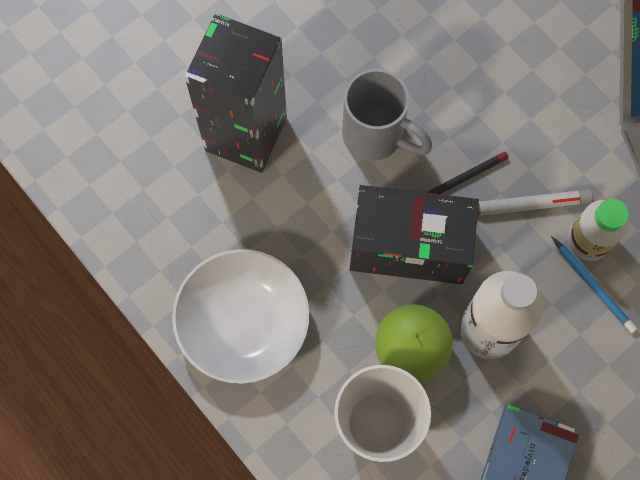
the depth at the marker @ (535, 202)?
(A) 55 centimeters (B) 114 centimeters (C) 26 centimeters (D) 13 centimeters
B
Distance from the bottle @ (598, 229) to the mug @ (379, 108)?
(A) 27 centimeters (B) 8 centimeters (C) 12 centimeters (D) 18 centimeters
A
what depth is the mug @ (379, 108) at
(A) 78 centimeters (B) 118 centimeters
B
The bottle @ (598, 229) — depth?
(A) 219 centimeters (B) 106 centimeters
B
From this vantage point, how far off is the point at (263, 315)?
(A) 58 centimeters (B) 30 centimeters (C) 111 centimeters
C
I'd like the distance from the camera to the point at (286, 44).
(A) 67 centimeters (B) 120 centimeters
B
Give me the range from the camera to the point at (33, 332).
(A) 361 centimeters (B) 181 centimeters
B
